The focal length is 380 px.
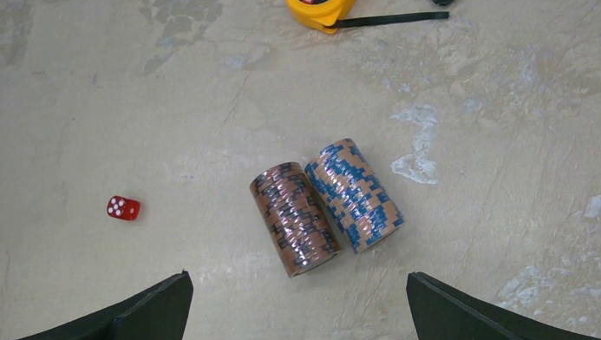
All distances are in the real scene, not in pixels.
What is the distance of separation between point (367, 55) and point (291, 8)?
70mm

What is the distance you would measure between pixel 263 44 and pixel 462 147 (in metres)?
0.179

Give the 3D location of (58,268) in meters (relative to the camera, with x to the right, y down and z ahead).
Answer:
(-0.210, 0.085, 0.322)

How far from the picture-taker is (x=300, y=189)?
24.8 cm

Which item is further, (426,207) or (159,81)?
(159,81)

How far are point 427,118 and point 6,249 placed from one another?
38.3 cm

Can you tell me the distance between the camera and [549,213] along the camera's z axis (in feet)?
0.782

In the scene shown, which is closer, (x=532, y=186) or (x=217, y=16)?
(x=532, y=186)

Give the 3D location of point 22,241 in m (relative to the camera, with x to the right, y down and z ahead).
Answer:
(-0.252, 0.065, 0.337)

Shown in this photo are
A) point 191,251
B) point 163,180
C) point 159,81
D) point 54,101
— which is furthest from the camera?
point 54,101

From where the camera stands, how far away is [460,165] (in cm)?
25.9

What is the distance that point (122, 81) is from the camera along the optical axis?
1.143 ft

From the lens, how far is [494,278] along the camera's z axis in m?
0.238

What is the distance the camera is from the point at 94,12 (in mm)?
376

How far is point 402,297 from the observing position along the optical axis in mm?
249

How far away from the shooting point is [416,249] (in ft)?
0.832

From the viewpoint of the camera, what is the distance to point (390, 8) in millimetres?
298

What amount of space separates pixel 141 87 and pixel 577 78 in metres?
0.342

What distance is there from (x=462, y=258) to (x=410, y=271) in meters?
0.035

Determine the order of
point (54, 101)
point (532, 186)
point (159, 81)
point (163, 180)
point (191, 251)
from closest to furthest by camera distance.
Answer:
1. point (532, 186)
2. point (191, 251)
3. point (163, 180)
4. point (159, 81)
5. point (54, 101)

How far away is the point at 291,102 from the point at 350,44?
65 mm

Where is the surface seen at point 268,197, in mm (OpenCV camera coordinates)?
(-21, 18, 248)

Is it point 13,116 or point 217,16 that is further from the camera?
point 13,116
